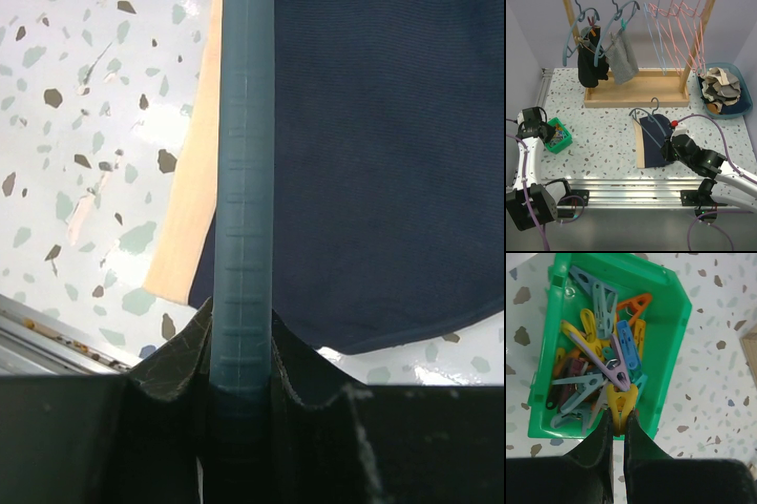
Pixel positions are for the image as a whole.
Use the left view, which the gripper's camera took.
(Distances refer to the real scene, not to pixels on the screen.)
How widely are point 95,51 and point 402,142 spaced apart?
0.237 m

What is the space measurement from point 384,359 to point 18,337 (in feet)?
0.937

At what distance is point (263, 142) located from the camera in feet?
0.295

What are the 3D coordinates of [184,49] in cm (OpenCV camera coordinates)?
(-4.9, -14.5, 29.5)

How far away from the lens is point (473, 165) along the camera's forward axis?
0.774 ft

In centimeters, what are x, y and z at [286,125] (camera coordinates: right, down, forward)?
(2.2, -8.3, 27.1)

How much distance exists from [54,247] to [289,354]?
11.25 inches

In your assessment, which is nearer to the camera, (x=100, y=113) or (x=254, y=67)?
(x=254, y=67)

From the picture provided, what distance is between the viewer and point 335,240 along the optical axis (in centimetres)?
26.0

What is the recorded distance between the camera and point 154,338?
30.0 centimetres

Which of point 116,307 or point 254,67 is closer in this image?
point 254,67

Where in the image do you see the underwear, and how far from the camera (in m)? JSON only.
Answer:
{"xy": [402, 159], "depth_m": 0.249}

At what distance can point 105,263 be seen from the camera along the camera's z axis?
1.021 feet

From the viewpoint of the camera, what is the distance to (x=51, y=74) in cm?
32.5

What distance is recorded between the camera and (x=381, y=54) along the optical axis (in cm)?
25.2

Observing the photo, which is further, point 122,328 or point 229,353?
point 122,328

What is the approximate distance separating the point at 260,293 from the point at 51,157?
299mm

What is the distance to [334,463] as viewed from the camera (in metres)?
0.040
